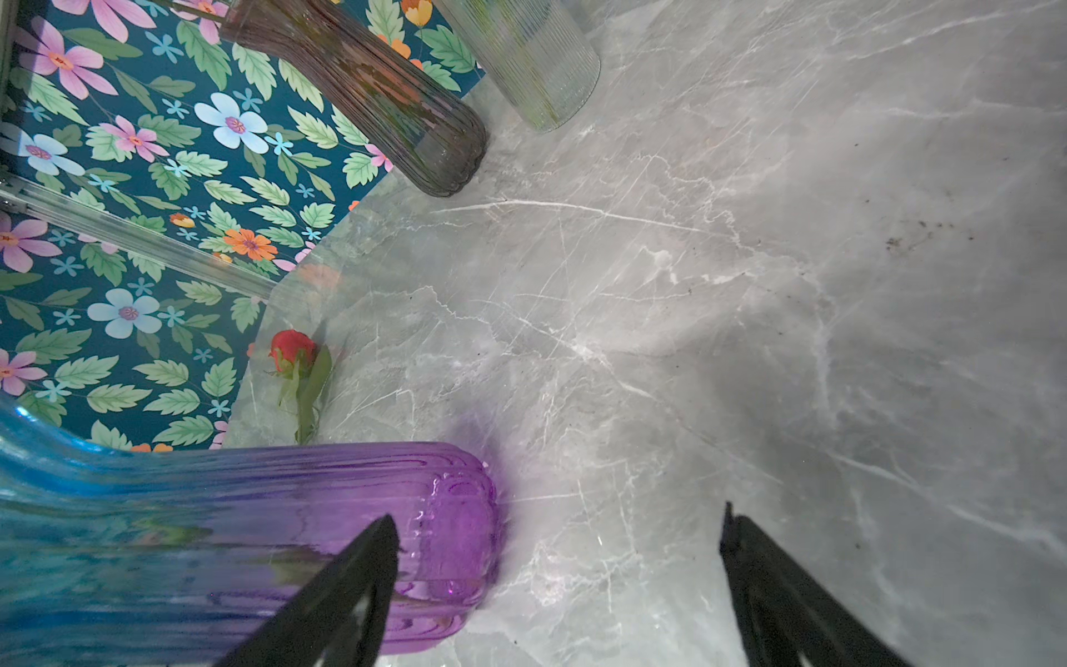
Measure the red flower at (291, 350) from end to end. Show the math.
Real size ≈ 5.6 cm
Endpoints: (291, 372), (293, 329)
Apparent size = sqrt((293 - 291)^2 + (372 - 329)^2) = 43 px
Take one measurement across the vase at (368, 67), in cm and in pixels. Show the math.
Real size ≈ 7.3 cm
Endpoints: (338, 108), (387, 44)
Apparent size = sqrt((387 - 338)^2 + (108 - 44)^2) = 81 px
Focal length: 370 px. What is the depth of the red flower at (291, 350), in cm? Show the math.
Depth = focal length * real size / apparent size = 370 * 5.6 / 43 = 48.2 cm
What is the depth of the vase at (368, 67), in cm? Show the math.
Depth = focal length * real size / apparent size = 370 * 7.3 / 81 = 33.3 cm
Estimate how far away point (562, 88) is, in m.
0.328
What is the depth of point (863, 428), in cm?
14.7
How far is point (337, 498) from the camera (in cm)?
18.0
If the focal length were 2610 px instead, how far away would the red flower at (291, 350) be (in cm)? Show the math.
Depth = focal length * real size / apparent size = 2610 * 5.6 / 43 = 339.9 cm
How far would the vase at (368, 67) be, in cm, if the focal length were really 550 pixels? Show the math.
Depth = focal length * real size / apparent size = 550 * 7.3 / 81 = 49.6 cm
